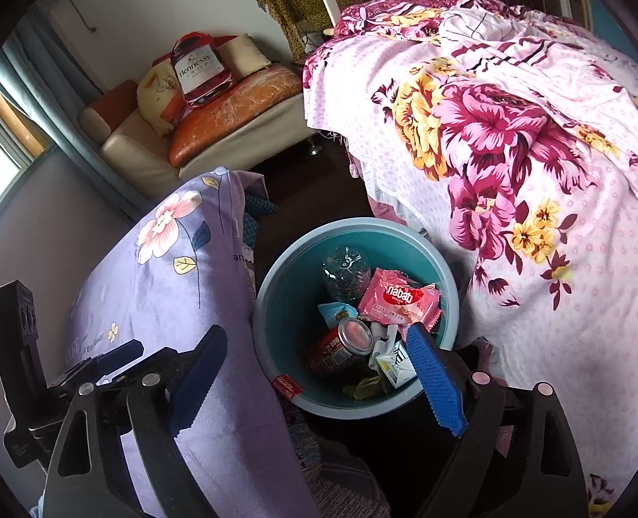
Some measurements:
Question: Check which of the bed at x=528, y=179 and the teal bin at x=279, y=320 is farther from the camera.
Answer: the teal bin

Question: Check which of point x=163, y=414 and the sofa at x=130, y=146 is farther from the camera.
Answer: the sofa at x=130, y=146

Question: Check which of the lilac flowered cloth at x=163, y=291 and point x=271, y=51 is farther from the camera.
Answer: point x=271, y=51

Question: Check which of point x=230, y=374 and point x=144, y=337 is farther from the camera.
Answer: point x=144, y=337

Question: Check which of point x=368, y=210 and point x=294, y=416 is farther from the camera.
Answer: point x=368, y=210

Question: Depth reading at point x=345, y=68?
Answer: 13.6 inches

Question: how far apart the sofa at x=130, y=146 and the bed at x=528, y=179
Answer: 45.8 inches

